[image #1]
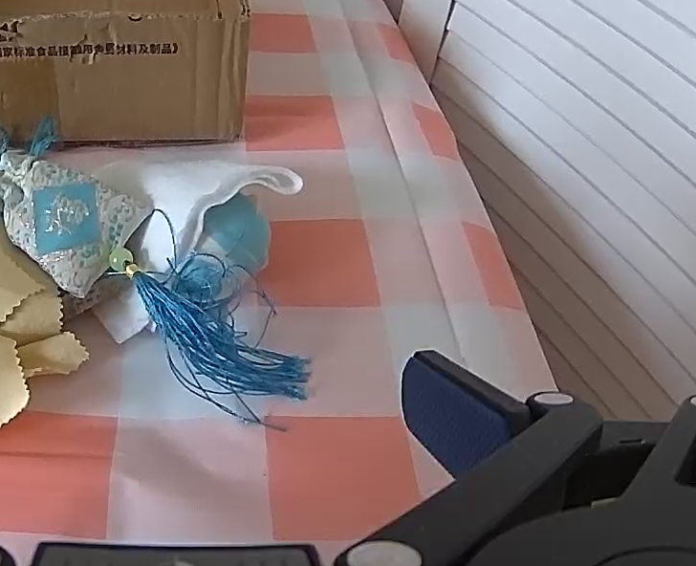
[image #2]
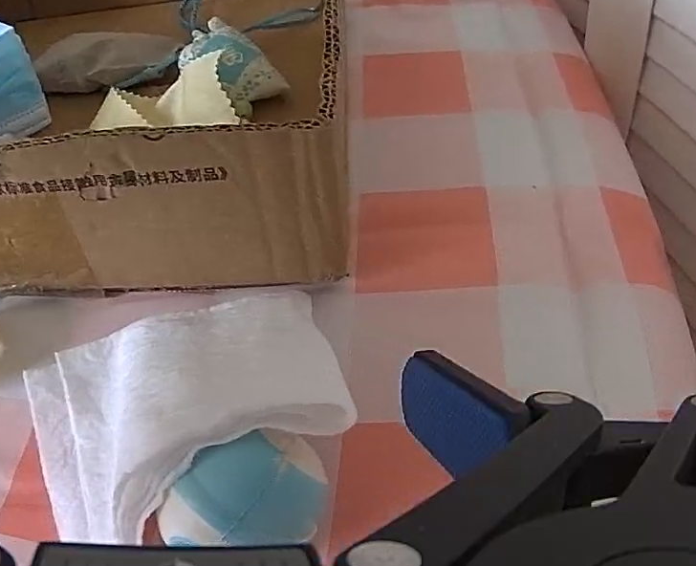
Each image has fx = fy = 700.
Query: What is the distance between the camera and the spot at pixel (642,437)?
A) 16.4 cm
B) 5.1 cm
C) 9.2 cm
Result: C) 9.2 cm
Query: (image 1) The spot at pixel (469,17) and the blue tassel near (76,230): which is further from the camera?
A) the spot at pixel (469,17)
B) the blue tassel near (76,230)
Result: A) the spot at pixel (469,17)
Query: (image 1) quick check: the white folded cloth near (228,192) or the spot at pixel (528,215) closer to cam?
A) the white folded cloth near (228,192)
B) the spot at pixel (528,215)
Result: A) the white folded cloth near (228,192)
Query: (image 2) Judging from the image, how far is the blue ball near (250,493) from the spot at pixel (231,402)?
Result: 2.6 cm
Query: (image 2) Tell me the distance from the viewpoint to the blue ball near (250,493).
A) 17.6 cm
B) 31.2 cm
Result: A) 17.6 cm
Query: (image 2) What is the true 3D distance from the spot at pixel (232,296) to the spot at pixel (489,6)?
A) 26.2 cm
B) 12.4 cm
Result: A) 26.2 cm
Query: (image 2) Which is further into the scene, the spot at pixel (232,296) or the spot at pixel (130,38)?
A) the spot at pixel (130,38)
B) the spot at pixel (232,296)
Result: A) the spot at pixel (130,38)
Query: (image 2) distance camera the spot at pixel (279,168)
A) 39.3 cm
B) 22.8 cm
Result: B) 22.8 cm
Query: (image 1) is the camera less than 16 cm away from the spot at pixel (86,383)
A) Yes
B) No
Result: B) No
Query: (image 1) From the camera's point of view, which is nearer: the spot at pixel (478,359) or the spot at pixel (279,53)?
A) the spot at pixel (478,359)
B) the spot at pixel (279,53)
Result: A) the spot at pixel (478,359)
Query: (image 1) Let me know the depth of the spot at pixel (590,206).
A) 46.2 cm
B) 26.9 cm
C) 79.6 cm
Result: A) 46.2 cm
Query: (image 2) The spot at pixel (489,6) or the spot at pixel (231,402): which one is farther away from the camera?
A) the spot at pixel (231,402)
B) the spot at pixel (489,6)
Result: B) the spot at pixel (489,6)
